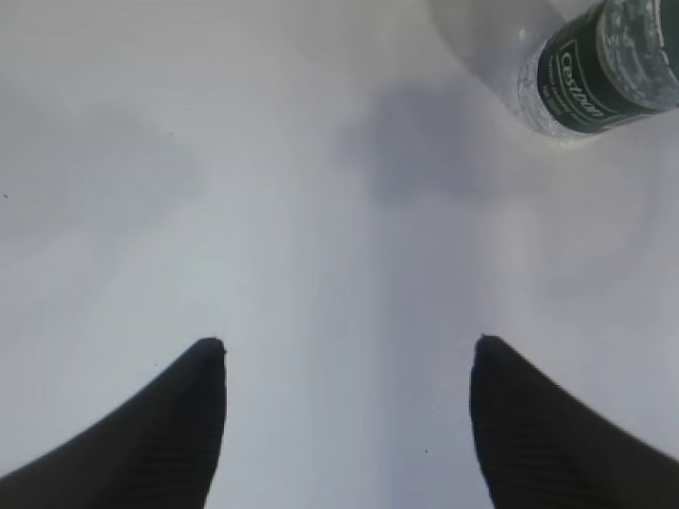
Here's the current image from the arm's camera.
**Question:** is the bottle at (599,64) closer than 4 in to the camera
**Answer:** no

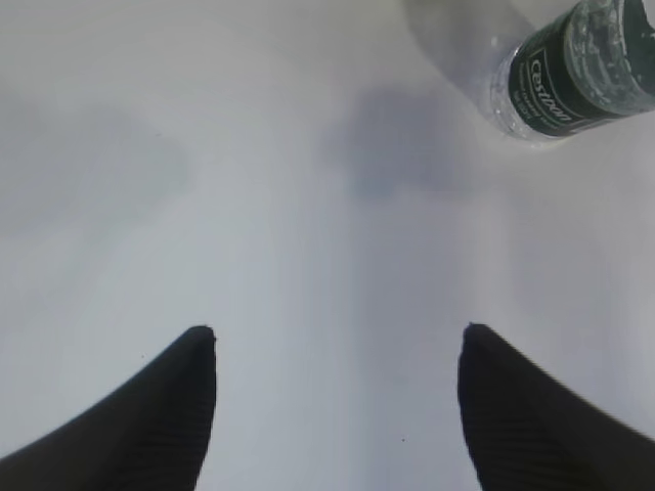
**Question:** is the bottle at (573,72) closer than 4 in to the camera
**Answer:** no

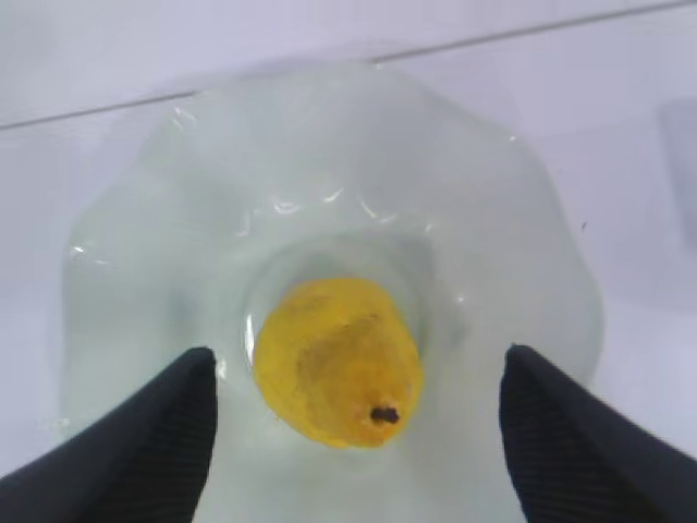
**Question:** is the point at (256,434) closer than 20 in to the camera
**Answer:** yes

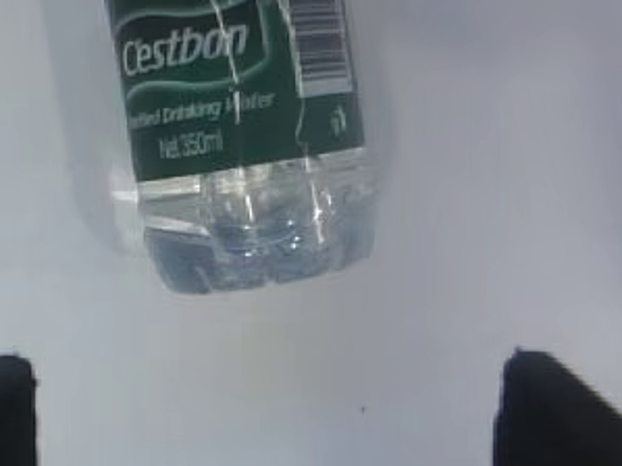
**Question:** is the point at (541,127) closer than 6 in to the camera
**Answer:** no

